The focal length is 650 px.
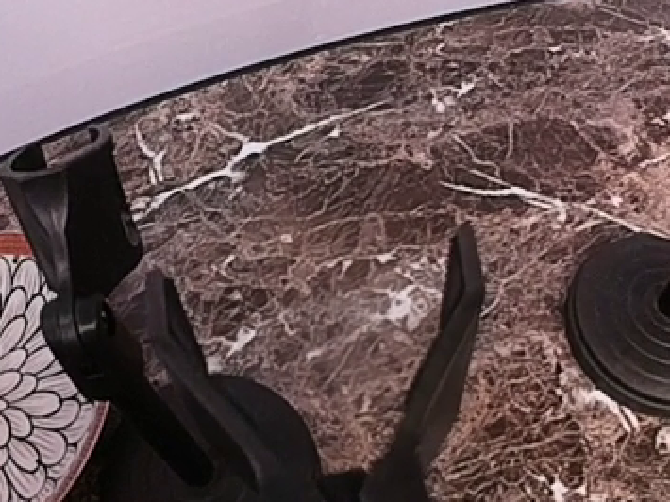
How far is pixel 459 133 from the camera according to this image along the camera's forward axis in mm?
434

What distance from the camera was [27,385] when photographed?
0.33 metres

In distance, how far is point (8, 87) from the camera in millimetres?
453

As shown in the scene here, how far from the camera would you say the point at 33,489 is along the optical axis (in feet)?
0.95

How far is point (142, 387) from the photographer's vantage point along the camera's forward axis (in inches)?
8.07

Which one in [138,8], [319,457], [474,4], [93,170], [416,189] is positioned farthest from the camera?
[474,4]

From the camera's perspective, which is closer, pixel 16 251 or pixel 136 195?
pixel 16 251

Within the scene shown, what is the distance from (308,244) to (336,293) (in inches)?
1.56

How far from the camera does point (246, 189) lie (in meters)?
0.42

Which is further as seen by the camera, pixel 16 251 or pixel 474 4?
pixel 474 4

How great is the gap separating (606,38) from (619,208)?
0.641ft

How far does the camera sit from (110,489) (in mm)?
288

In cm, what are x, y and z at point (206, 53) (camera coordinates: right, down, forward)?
(-10.4, -15.9, 50.1)

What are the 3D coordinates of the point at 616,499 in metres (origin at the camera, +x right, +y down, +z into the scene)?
(0.136, 0.119, 0.278)

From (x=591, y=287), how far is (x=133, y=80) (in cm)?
37.6

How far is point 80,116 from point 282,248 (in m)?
0.24

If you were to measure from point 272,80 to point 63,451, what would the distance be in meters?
0.31

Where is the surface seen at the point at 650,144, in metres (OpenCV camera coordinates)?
(0.222, -0.078, 0.418)

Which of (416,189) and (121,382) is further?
(416,189)

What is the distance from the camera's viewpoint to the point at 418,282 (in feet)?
1.19

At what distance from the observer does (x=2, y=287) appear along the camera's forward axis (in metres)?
0.37

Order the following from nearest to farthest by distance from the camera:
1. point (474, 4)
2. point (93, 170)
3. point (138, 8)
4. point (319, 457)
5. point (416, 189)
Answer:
point (93, 170), point (319, 457), point (416, 189), point (138, 8), point (474, 4)

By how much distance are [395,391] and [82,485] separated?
0.564ft
